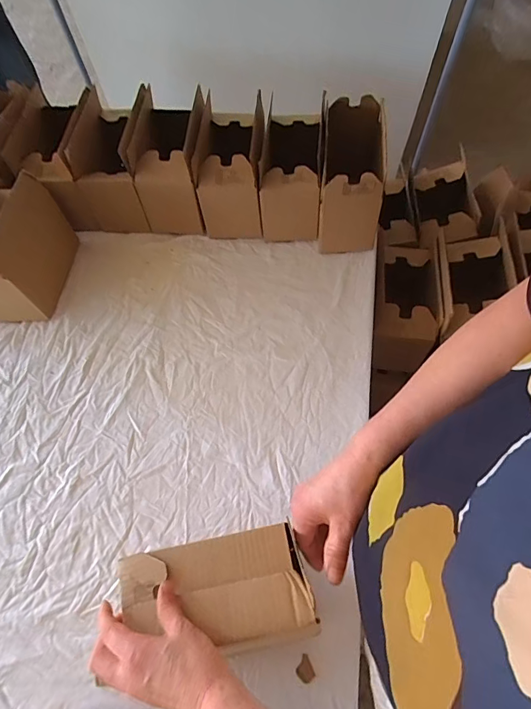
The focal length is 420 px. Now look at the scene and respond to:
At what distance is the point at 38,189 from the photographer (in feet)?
2.400

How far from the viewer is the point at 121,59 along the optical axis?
106.9cm

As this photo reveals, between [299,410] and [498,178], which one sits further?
[498,178]

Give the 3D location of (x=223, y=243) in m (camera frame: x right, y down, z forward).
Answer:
(-0.085, -0.225, 0.849)

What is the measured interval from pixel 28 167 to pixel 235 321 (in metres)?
0.476

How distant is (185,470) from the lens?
64.2cm

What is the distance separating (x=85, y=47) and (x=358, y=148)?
79.6cm

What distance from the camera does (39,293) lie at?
2.409 feet

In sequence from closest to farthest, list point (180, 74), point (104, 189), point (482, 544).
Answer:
point (482, 544) → point (104, 189) → point (180, 74)

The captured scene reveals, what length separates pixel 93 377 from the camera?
72.3 centimetres

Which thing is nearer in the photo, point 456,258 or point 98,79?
point 456,258

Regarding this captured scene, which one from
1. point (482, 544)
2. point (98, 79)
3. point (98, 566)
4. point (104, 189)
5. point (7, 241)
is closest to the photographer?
point (482, 544)

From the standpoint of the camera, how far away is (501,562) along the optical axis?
0.215 metres

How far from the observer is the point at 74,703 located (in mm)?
520

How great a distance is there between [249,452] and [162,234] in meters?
0.489

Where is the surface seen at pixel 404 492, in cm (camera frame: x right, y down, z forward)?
(11.3, 11.2, 34.0)

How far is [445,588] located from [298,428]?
416 millimetres

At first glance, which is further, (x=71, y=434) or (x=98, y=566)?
(x=71, y=434)

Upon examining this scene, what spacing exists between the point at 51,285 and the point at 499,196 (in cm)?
121.5

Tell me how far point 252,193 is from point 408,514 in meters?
0.601

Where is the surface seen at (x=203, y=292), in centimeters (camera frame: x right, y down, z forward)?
(-11.7, -11.8, 79.9)

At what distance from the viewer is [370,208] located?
71.2 cm

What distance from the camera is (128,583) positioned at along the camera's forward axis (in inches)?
18.06
